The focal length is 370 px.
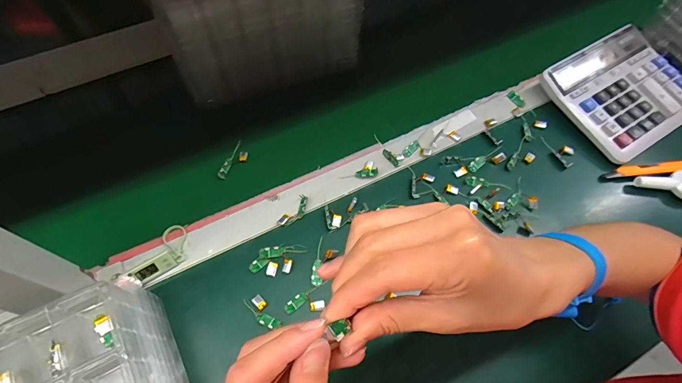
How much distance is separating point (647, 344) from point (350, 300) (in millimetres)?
378

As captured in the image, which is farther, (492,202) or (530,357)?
(492,202)

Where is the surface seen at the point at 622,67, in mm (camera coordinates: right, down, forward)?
(393, -173, 519)

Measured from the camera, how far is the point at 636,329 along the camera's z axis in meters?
0.39

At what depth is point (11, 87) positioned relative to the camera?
521 mm

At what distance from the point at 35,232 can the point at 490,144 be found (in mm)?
579

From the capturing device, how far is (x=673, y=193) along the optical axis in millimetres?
452

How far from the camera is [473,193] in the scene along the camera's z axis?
0.45 metres

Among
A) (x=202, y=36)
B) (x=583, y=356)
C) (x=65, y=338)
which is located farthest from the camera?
(x=202, y=36)

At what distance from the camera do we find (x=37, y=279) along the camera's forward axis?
0.30 m

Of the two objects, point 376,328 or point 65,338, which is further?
point 65,338

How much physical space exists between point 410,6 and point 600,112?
5.050 feet

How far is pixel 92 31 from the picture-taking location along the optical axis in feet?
2.81

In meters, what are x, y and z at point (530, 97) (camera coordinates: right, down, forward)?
(0.263, -0.131, 0.519)

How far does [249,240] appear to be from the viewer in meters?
0.43

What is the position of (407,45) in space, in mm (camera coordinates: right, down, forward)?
(364, -795, 2032)

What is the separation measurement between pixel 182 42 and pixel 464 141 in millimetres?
373

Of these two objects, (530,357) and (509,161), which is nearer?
(530,357)

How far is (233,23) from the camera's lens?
0.44 m

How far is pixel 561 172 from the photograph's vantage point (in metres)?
0.48

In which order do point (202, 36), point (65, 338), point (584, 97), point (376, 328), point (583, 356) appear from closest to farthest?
1. point (376, 328)
2. point (65, 338)
3. point (583, 356)
4. point (202, 36)
5. point (584, 97)

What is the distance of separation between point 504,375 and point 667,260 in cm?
18.0

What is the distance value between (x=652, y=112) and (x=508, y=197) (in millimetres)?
233
